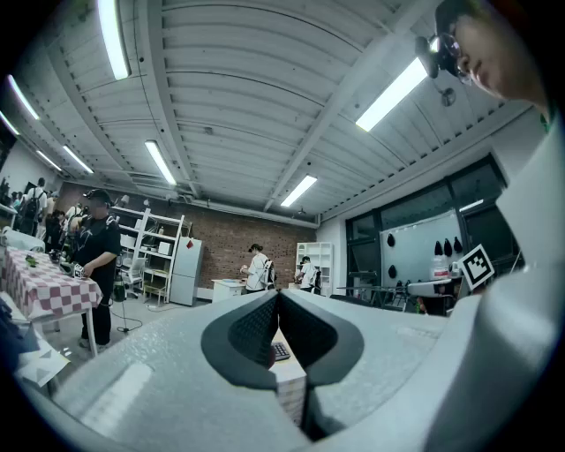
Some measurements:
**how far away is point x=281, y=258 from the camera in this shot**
~404 centimeters

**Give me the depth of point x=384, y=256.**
~249 centimeters

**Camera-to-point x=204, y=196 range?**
~373 centimeters

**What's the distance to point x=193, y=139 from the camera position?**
~177 centimeters

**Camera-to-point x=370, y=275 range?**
~266 centimeters

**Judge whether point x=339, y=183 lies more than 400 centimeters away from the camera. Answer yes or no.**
No

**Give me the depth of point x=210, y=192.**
~349 centimeters

